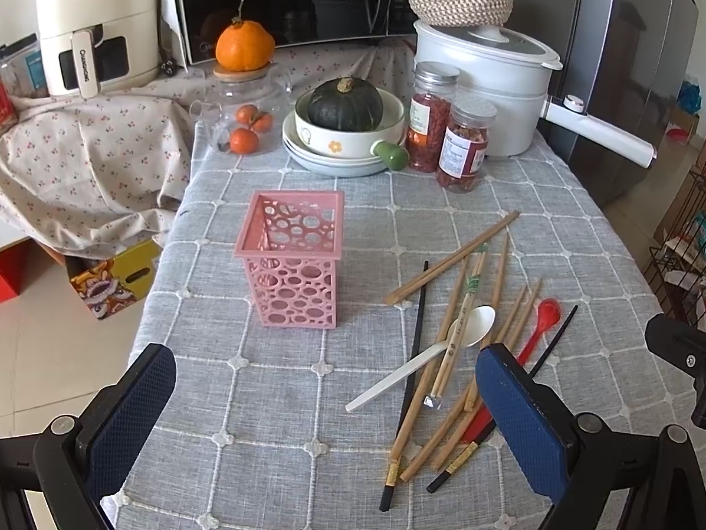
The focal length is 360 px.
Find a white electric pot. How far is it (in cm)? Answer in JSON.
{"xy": [503, 64], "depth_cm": 40.2}
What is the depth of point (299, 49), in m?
0.621
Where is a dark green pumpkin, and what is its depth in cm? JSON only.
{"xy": [346, 104], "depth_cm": 43.5}
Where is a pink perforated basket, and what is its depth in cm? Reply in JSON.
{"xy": [287, 280], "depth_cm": 27.8}
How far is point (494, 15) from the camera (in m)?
0.402
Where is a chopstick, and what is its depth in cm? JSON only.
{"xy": [491, 232], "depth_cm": 40.5}
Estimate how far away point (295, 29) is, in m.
0.561
